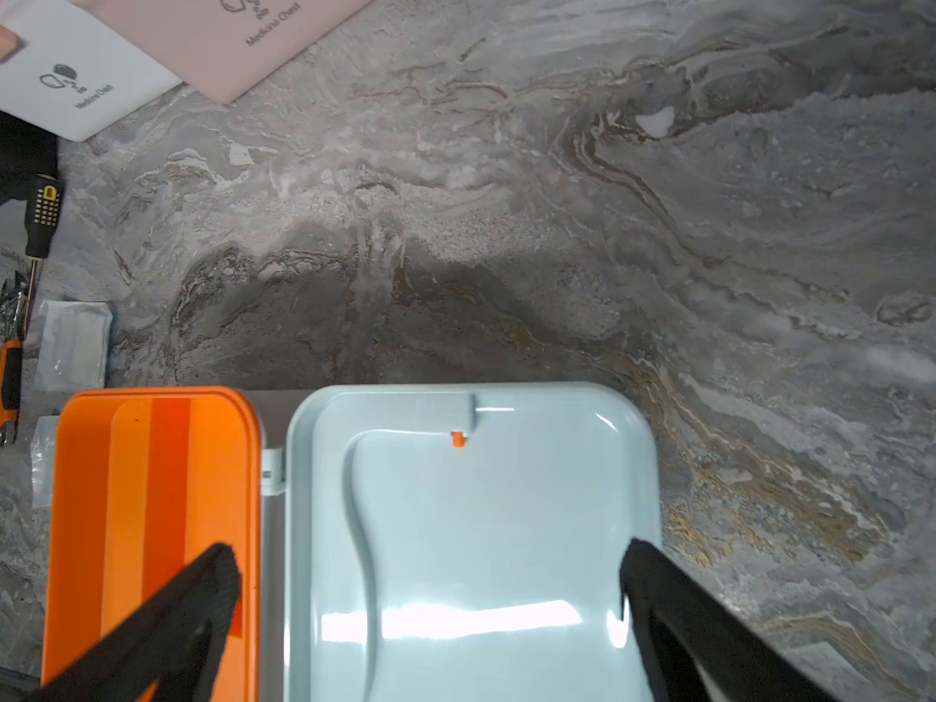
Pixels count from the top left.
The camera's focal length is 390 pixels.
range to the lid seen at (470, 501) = 188 mm
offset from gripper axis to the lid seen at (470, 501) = Right by 16 mm / down by 59 mm
